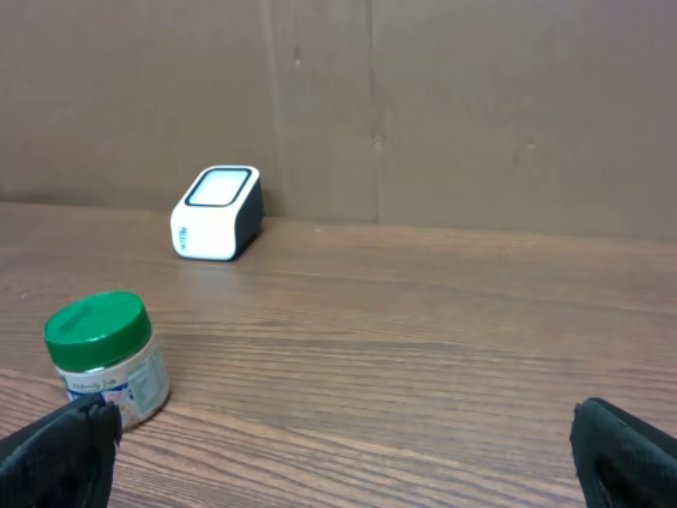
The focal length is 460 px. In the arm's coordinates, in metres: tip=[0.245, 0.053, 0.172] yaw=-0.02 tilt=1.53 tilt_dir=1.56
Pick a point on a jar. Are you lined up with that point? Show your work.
Jar: pixel (99, 339)
Going straight down, the gripper lands: below the picture
Error right in the picture ~ -0.174 m
Error up in the picture ~ 0.169 m
Picture right, in the arm's axes = (cos(yaw), sin(yaw)) = (cos(-0.02), sin(-0.02)) = (1.000, -0.020)
Picture up, in the arm's axes = (-sin(yaw), cos(yaw)) = (0.020, 1.000)
Move = error right * picture right + error up * picture up = -0.174 * (1.000, -0.020) + 0.169 * (0.020, 1.000) = (-0.171, 0.172) m
Target = tip + move = (0.245, 0.053) + (-0.171, 0.172) = (0.074, 0.225) m
Distance to move = sqrt((-0.171)**2 + 0.172**2) = 0.243 m
Lined up (within 0.02 m)? 0.243 >= 0.02, so no
